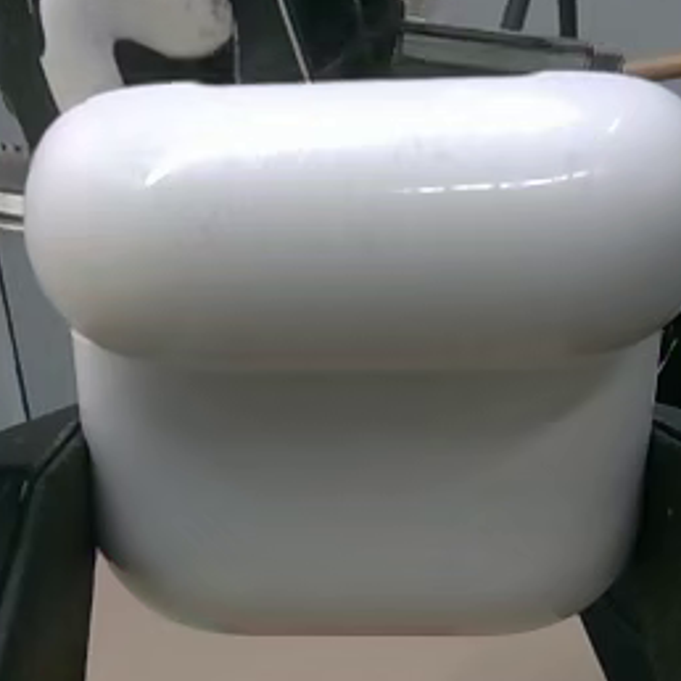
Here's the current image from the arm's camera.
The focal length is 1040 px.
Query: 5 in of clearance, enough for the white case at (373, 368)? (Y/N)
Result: Y
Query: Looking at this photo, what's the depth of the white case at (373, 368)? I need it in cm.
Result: It's about 7.7 cm away.
